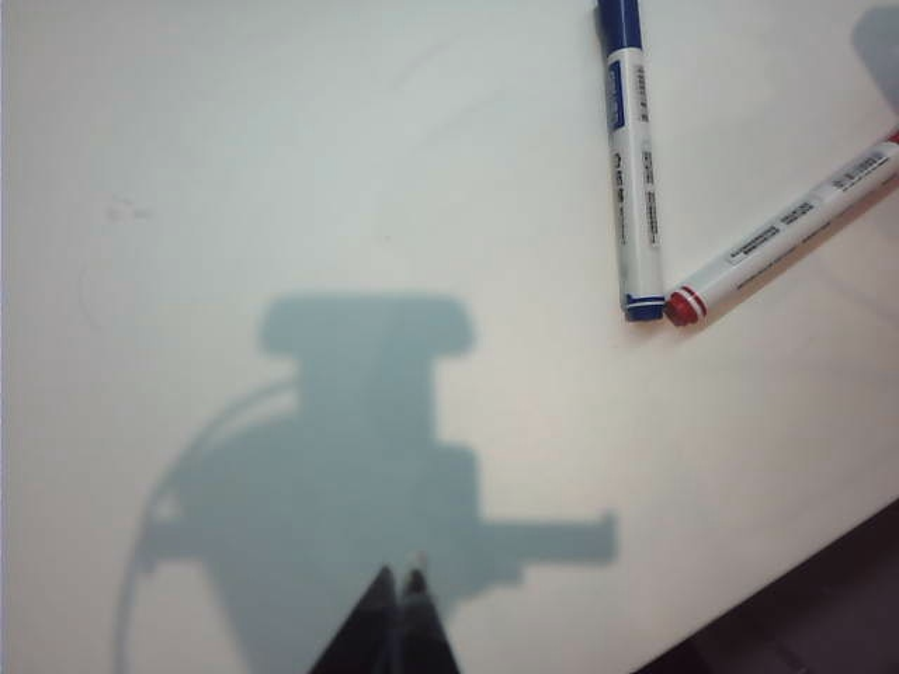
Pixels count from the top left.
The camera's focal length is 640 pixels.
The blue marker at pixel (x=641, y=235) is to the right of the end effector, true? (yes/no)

yes

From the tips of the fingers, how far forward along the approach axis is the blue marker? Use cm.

18.6cm

